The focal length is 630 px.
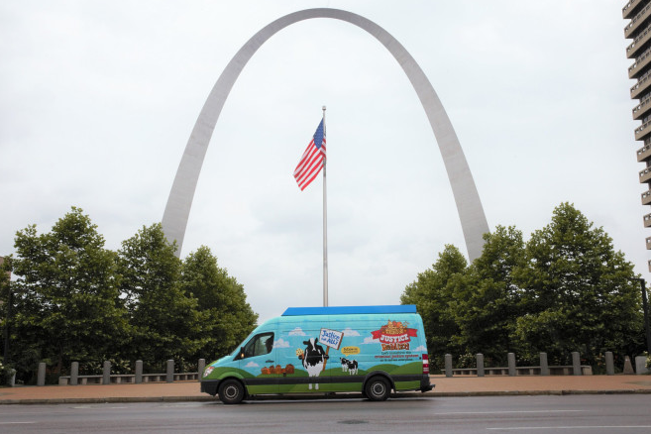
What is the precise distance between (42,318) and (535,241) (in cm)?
2820

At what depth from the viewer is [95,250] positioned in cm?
3502

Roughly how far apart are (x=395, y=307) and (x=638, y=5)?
2930 inches

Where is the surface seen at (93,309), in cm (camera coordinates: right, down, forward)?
(-1256, 501, 3401)

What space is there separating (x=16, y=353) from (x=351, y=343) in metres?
21.7

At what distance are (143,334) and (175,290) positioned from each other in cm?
379

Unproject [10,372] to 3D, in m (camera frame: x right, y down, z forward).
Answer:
(-14.54, 7.15, 28.99)

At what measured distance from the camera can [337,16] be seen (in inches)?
2206

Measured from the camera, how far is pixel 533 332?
35429mm

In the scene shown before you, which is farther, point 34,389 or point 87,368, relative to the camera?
point 87,368

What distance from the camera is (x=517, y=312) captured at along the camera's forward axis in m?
41.3

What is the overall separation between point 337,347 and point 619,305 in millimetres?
21832

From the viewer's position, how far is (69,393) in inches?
964

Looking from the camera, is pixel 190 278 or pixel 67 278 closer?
pixel 67 278

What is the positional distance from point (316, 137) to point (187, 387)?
50.4ft

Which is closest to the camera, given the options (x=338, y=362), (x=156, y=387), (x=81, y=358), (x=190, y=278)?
(x=338, y=362)

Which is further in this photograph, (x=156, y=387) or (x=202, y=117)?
(x=202, y=117)

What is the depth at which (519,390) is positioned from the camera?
21152mm

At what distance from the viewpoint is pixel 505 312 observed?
137ft

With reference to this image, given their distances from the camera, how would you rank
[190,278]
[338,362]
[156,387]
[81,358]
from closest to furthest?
[338,362], [156,387], [81,358], [190,278]

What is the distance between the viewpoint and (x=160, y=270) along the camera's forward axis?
133 ft

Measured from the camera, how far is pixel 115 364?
35973 millimetres

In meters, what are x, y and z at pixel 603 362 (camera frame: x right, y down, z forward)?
(16.24, 8.46, 36.94)
